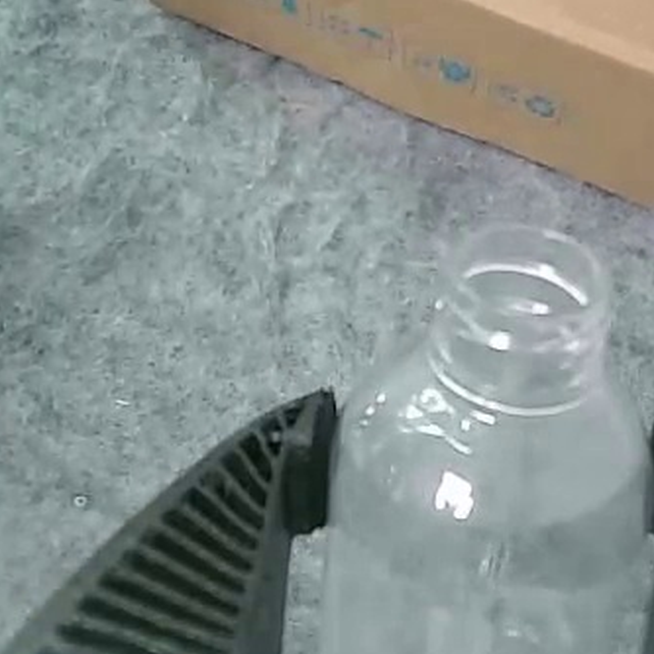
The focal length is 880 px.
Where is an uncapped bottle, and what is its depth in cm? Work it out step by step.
Location: (484, 548)
Endpoints: (332, 479), (648, 500)
Size in the image = √((648 - 332)² + (500 - 479)²) = 317 px
Physical size ≈ 4.6 cm
Distance = focal length · physical size / size in the image = 880 · 4.6 / 317 = 12.8 cm
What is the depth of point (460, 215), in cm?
23.3
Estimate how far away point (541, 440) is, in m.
0.130
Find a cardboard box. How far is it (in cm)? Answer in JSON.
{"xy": [442, 61], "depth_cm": 21.8}
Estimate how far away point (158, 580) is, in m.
0.091
